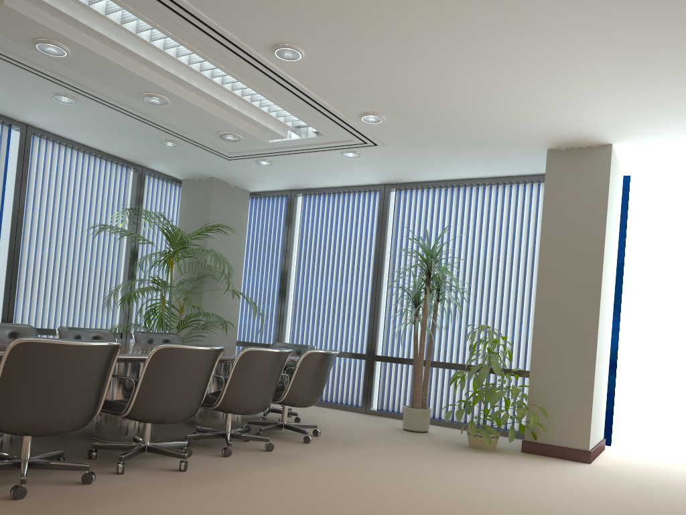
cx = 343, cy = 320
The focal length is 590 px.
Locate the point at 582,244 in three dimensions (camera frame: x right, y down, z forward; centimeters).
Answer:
(232, -73, 572)

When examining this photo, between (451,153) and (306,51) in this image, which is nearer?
(306,51)

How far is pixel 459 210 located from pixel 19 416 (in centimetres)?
565

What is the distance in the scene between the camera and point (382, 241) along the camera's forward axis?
778 cm

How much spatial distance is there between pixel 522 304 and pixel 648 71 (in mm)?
3208

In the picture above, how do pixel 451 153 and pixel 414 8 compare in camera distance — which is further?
pixel 451 153

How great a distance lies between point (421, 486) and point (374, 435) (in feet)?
6.54

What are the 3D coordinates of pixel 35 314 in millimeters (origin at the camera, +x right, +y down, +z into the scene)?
(-3620, -74, 6963)

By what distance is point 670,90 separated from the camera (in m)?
4.42

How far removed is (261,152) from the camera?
684 cm

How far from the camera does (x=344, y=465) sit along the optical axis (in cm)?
457

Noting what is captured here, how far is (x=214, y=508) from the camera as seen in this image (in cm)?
323

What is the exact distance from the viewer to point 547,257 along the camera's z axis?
5876mm

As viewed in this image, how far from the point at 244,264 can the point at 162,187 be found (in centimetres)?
162

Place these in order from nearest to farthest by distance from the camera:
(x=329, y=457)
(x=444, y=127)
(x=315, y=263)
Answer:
(x=329, y=457)
(x=444, y=127)
(x=315, y=263)

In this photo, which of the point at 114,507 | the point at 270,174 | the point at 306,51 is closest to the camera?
the point at 114,507

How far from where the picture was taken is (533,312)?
6.84 metres

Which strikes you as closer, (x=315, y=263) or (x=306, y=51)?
(x=306, y=51)

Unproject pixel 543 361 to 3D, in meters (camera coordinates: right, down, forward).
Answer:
(1.98, 0.40, 5.83)

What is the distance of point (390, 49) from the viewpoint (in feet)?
13.7

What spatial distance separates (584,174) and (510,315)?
1.87 metres

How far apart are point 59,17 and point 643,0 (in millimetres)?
3628

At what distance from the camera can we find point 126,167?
309 inches
